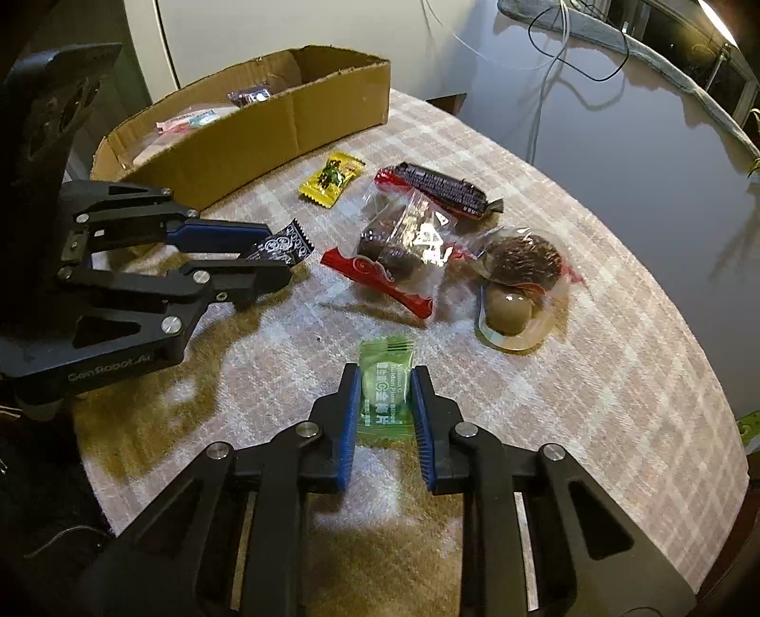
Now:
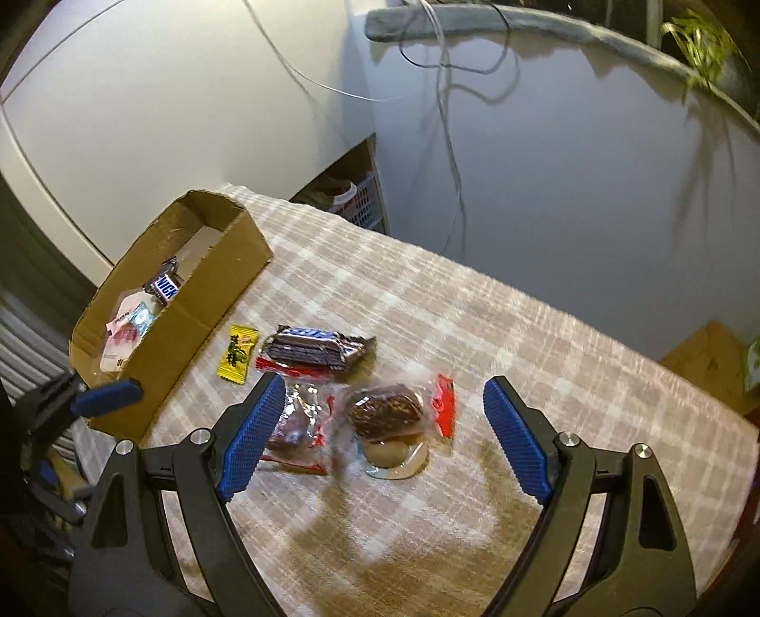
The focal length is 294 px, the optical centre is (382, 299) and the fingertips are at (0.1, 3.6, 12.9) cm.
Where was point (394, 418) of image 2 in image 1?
[542, 264]
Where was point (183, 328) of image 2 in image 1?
[275, 132]
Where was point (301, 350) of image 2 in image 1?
[437, 180]
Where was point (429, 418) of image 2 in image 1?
[563, 287]
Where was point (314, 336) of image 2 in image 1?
[449, 176]
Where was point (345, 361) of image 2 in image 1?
[482, 207]
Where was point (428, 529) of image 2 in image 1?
[532, 427]
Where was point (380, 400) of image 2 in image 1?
[538, 237]
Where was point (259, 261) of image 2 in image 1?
[375, 117]
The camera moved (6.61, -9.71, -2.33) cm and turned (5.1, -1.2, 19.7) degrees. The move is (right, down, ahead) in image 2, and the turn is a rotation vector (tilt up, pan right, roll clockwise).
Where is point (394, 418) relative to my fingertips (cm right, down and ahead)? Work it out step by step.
In image 1: (542, 264)
Lens distortion: too large to triangulate
Depth by eye: about 15.1 cm
Right of the camera: about 0.6 cm
Down from the camera: about 6.5 cm
Offset = (right, down, depth) - fingertips = (0.6, 6.5, 15.1) - (0.1, 3.6, 12.9) = (0.5, 2.9, 2.2) cm
Would the fingertips close on that exact spot? no
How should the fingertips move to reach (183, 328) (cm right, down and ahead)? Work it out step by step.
In image 1: (275, 132)
Lens distortion: too large to triangulate
Depth by eye: about 20.6 cm
Right of the camera: about -16.8 cm
Down from the camera: about 2.4 cm
Offset = (right, down, depth) - fingertips = (-16.8, 2.4, 20.6) - (0.1, 3.6, 12.9) = (-16.9, -1.2, 7.7) cm
Would the fingertips close on that exact spot? no
